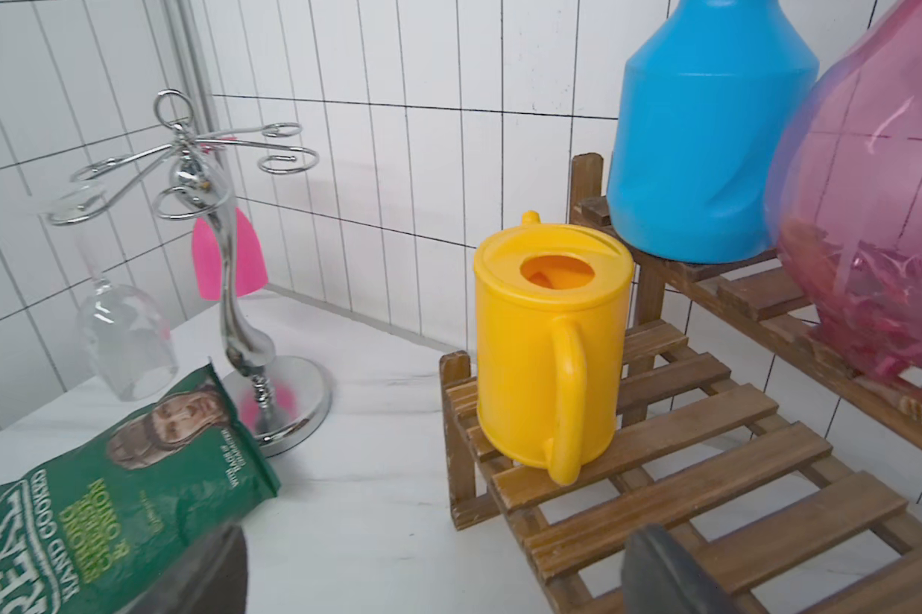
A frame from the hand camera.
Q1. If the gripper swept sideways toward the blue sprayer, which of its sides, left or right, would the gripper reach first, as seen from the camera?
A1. Left

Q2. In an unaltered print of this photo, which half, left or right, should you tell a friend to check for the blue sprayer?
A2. Right

